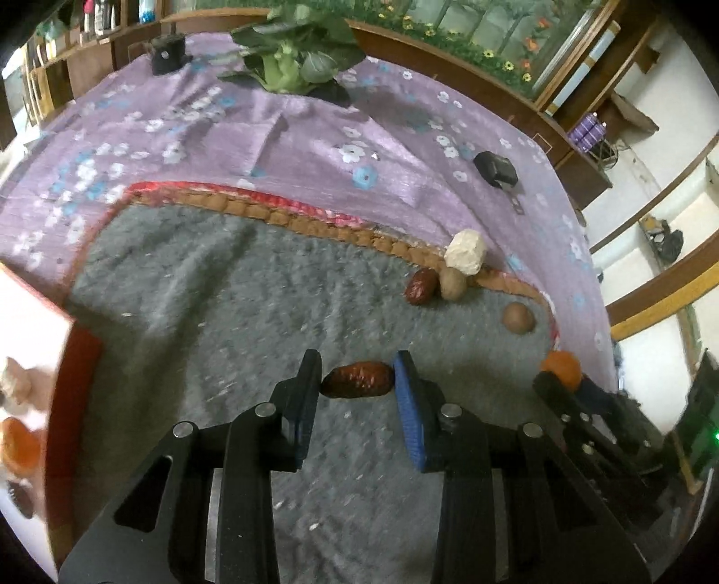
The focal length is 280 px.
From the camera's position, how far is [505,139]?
0.390 metres

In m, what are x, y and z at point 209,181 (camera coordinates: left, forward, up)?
(0.111, 0.175, 0.084)

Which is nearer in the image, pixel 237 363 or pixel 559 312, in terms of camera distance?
pixel 237 363

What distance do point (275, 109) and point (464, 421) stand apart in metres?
0.303

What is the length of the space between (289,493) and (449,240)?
207 mm

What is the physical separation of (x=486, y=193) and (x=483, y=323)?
0.572ft

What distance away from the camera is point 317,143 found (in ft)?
0.743

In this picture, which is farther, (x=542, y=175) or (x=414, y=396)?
(x=542, y=175)

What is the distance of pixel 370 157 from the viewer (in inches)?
8.78

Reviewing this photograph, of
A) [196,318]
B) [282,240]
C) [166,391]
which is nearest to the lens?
[166,391]

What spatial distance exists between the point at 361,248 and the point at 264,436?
138 mm

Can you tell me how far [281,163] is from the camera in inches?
8.06

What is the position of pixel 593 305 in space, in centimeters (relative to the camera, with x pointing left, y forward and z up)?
(-31.3, 26.5, -1.6)

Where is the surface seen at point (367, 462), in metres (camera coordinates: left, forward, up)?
(-0.006, 0.131, -0.093)

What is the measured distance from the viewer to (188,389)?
0.119 meters

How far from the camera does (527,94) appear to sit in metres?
0.857

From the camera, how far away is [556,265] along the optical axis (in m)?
0.269

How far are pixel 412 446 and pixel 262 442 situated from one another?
0.148ft

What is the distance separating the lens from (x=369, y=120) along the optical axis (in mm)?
260

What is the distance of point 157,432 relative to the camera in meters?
0.102

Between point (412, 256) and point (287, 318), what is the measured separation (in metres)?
0.097

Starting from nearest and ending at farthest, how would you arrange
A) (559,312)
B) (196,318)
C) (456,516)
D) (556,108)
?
(456,516)
(196,318)
(559,312)
(556,108)

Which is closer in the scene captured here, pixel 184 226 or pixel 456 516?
pixel 456 516
